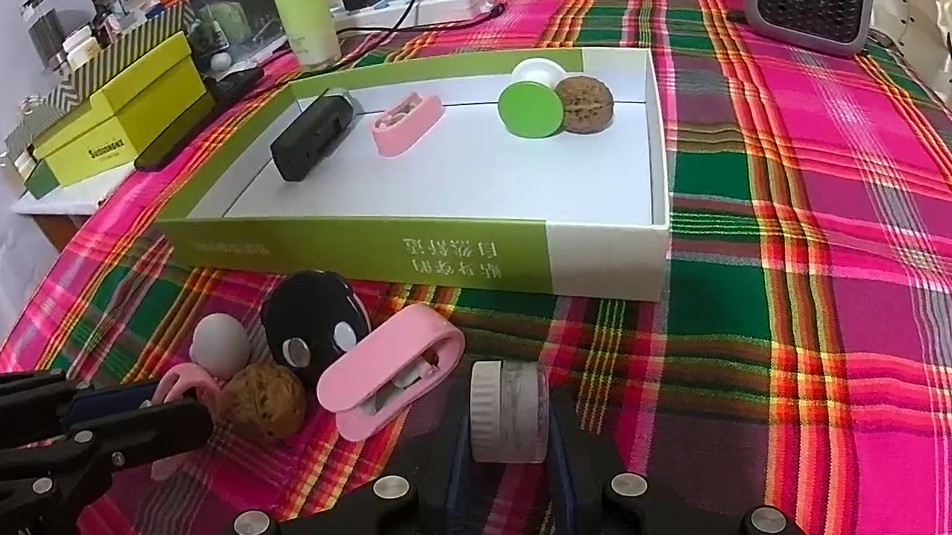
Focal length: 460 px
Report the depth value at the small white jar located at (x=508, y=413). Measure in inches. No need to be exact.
4
